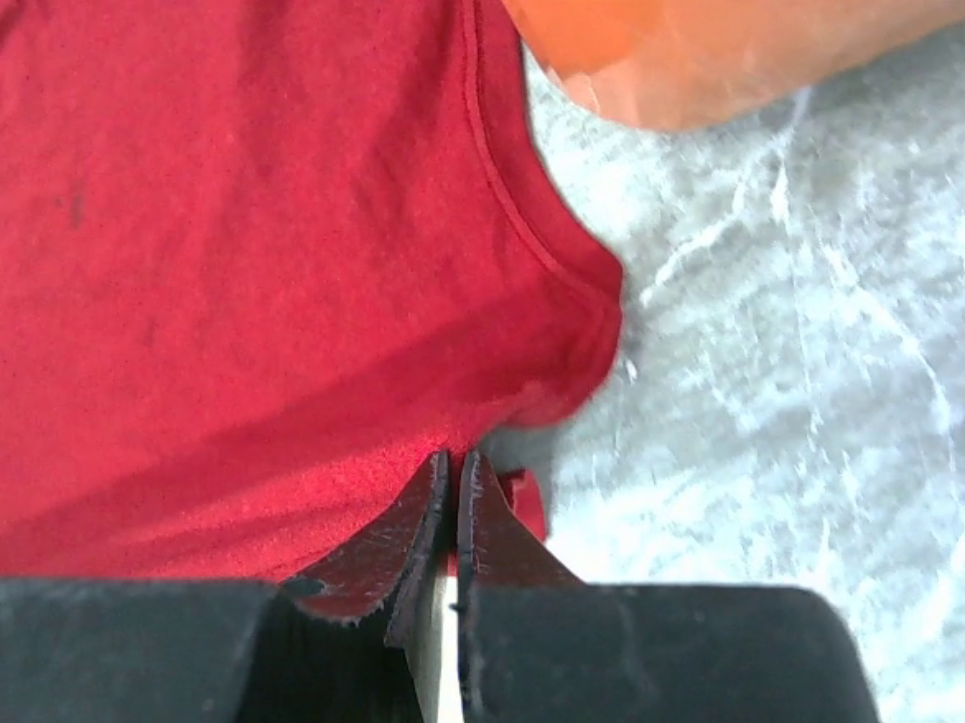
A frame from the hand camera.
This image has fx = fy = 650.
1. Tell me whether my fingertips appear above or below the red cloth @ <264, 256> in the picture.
Below.
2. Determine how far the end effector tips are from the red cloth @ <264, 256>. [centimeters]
22.0 cm.
